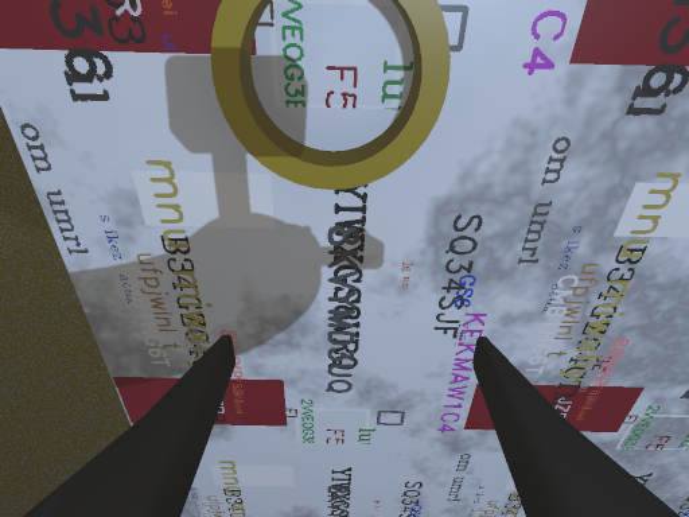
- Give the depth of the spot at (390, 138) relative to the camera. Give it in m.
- 0.186 meters.
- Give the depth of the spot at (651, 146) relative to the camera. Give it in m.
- 0.206 meters.
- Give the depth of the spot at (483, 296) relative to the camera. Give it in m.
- 0.257 meters.
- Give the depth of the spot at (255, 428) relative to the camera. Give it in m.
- 0.329 meters.
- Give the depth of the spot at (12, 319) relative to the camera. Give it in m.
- 1.445 meters.
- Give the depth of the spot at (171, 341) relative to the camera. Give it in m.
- 0.279 meters.
